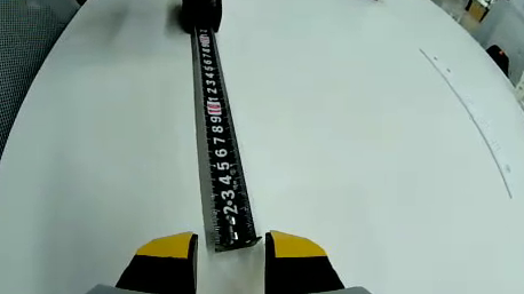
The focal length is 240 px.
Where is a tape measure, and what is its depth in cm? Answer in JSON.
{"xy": [235, 233], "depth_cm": 11.9}
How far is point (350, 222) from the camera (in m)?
0.14
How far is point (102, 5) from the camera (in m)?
0.32
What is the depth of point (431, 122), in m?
0.21
